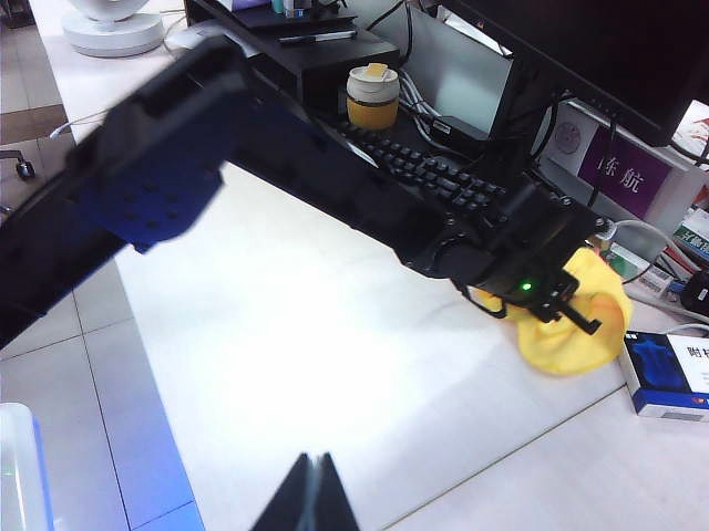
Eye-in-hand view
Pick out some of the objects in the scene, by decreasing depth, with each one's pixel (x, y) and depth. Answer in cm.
white round device: [102, 28], 106.2 cm
black monitor stand: [314, 74], 81.9 cm
yellow and white cup: [372, 90], 79.3 cm
purple name plate: [632, 177], 63.1 cm
blue and white box: [667, 375], 53.0 cm
black computer monitor: [640, 63], 40.9 cm

